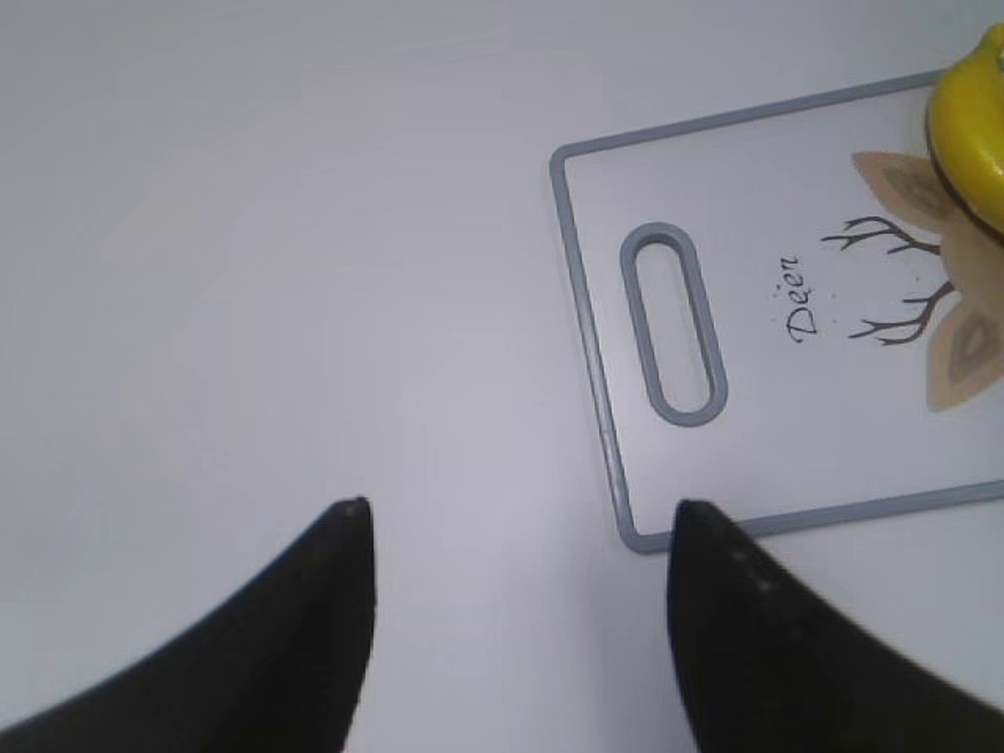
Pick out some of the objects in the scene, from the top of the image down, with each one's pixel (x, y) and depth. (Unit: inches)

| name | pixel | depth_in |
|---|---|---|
| yellow lemon | [965, 118] | 15.0 |
| white cutting board | [814, 416] | 15.1 |

